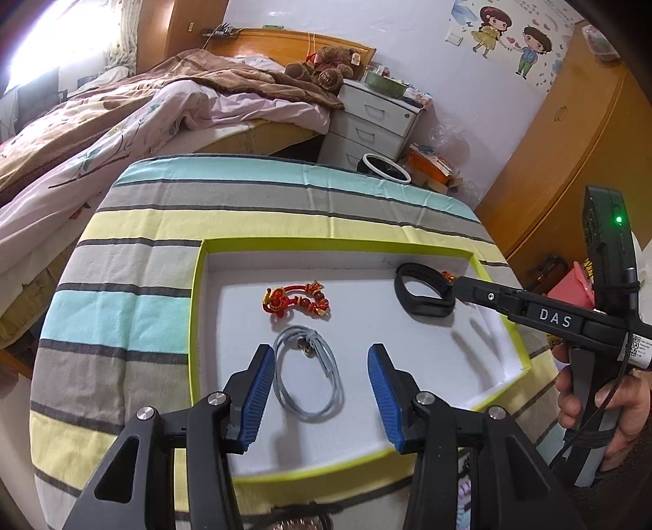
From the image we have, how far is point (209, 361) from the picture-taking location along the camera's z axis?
140 mm

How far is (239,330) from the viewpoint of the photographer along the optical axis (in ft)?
0.529

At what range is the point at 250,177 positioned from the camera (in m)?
0.269

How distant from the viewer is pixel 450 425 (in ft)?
0.199

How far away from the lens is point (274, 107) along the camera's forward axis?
0.731 m

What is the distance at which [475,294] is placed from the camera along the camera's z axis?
166 mm

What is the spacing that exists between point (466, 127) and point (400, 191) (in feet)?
4.467

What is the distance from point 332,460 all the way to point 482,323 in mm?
212

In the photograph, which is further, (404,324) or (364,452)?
(404,324)

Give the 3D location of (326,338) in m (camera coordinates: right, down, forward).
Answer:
(0.002, 0.038, 0.175)

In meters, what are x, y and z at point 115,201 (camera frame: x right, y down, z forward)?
(-0.230, -0.093, 0.194)

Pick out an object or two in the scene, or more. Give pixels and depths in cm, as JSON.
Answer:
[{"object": "shallow tray", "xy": [197, 310], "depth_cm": 13.7}]

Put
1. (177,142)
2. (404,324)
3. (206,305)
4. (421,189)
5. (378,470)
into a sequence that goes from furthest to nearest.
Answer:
(177,142) → (421,189) → (404,324) → (206,305) → (378,470)

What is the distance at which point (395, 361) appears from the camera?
17.9 cm

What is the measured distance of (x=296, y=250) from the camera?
192mm

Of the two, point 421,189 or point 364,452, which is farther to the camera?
point 421,189

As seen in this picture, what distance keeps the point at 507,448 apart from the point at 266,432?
124 mm

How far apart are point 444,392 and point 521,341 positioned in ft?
0.358
